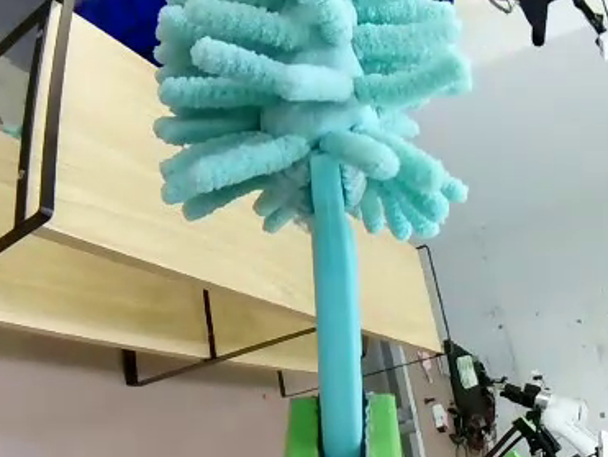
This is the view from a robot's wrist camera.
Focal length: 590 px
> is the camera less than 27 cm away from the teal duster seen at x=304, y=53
Yes.
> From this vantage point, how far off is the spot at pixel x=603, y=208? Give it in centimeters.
Approximately 340.9 cm.
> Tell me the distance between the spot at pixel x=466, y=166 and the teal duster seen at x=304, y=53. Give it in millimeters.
Approximately 3216 mm.
